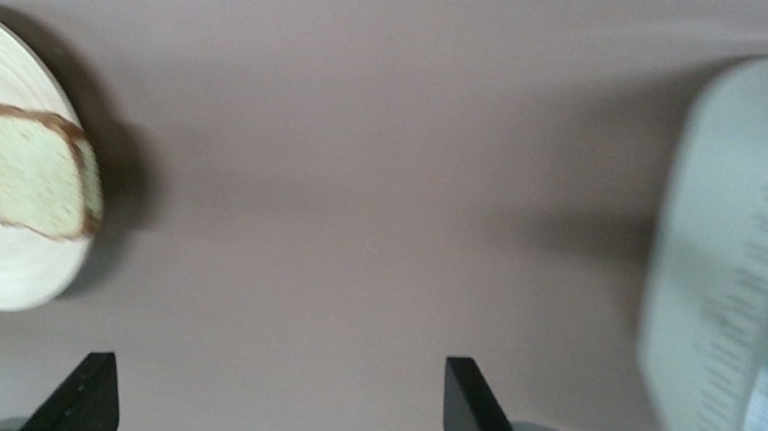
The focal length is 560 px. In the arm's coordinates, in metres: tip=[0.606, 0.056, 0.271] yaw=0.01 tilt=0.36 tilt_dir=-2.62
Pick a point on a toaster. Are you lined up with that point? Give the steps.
Toaster: pixel (719, 293)
Where the gripper would land: (417, 146)
Gap right in the picture ≈ 0.168 m
Gap up in the picture ≈ -0.038 m
Picture right, in the arm's axes = (cos(yaw), sin(yaw)) = (cos(0.01), sin(0.01)) = (1.000, 0.010)
Picture up, in the arm's axes = (-sin(yaw), cos(yaw)) = (-0.010, 1.000)
Move = gap right · picture right + gap up · picture up = 0.168 · (1.000, 0.010) + (-0.038) · (-0.010, 1.000) = (0.168, -0.036) m
Target = tip + move = (0.606, 0.056) + (0.168, -0.036) = (0.774, 0.020) m
Length of the move = √(0.168² + (-0.036)²) = 0.172 m
Lined up (within 0.02 m)? 0.172 ≥ 0.02, so no
